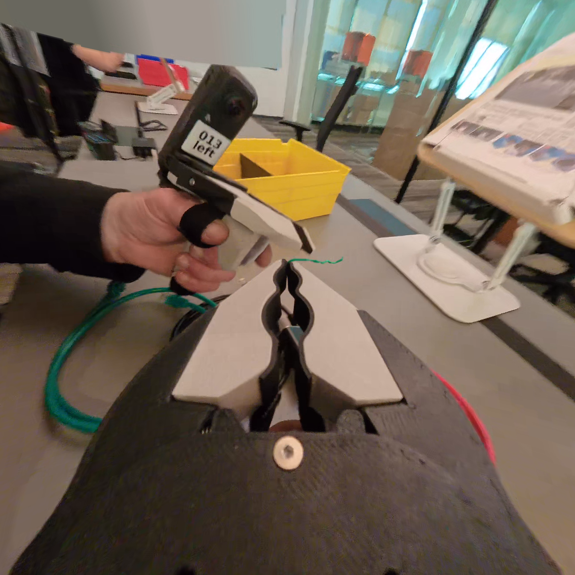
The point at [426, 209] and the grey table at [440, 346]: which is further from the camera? It's the point at [426, 209].
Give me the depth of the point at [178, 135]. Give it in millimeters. It's 215 millimeters away.
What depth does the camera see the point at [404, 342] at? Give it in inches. The point at [404, 342] sits about 12.4 inches away.
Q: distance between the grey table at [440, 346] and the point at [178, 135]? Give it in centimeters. Around 38.2 centimeters, point to point.
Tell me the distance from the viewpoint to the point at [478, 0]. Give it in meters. It's about 4.086 meters away.
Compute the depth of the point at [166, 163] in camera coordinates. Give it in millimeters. It's roughly 208 millimeters from the lens.
